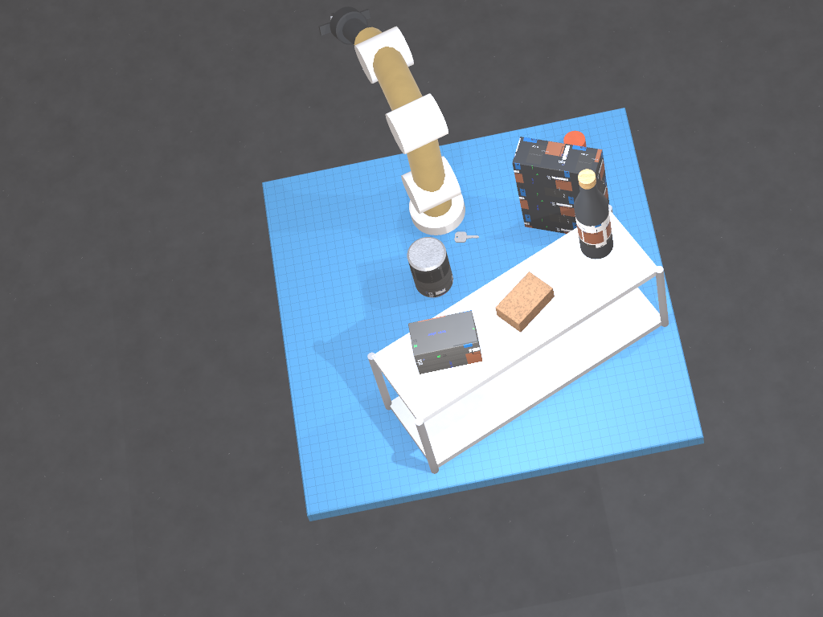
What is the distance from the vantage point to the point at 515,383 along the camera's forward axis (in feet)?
13.60

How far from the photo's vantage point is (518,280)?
403.4 centimetres

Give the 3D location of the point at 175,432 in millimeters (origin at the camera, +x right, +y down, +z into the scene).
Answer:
(-523, 275, 4983)

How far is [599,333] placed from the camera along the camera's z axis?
4171 millimetres

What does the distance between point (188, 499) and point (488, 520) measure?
0.66 m

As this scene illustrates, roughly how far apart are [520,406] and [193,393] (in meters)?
1.14

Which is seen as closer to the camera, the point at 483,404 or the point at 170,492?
the point at 483,404

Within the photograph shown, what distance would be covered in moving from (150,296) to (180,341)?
0.483 ft

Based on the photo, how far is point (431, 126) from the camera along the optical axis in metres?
4.04

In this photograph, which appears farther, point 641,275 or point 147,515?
point 147,515

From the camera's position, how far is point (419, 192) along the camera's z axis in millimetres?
4237

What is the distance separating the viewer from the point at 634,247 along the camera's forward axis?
4032 millimetres

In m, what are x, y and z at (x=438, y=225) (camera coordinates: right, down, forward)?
(0.052, -0.160, 4.313)

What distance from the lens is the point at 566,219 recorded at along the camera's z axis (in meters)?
4.25

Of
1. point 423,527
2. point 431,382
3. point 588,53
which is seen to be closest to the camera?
point 431,382

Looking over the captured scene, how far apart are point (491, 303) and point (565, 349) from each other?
22.1 cm

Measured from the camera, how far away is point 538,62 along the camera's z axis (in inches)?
209.60
